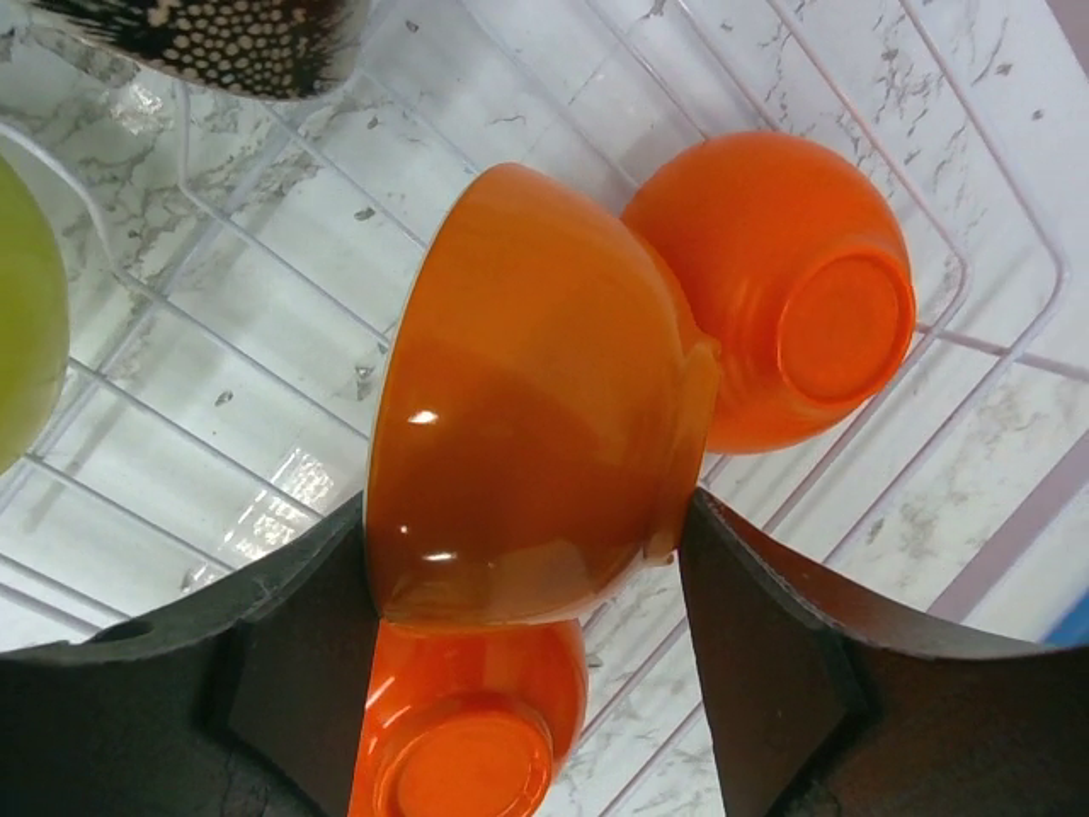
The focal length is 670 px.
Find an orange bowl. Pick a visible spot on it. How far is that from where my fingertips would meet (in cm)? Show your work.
Where the fingertips would meet: pixel (532, 503), depth ≈ 14.9 cm
Orange bowl: pixel (780, 242), depth ≈ 18.6 cm
Ahead = object depth - fingertip depth = 18.6 - 14.9 = 3.7 cm
Right of the fingertips ≈ 6.9 cm
Down from the fingertips ≈ -6.8 cm
Total distance = √(ahead² + right² + down²) = √(3.7² + 6.9² + (-6.8)²) = 10.4 cm
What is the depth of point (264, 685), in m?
0.078
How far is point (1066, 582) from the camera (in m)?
0.368
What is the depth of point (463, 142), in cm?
22.1
